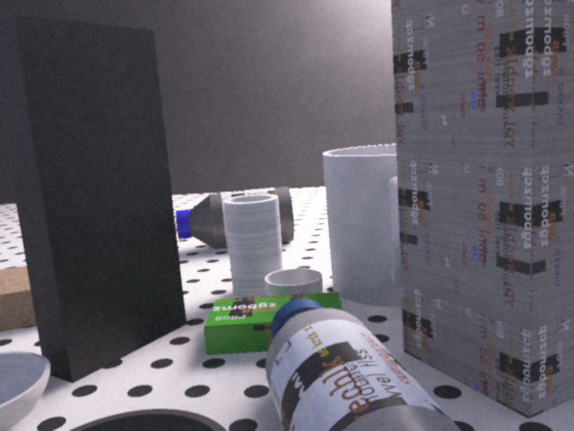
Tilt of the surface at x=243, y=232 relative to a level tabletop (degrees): 90
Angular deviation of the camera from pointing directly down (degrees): 79
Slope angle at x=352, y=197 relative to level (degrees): 90
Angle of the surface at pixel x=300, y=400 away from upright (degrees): 36
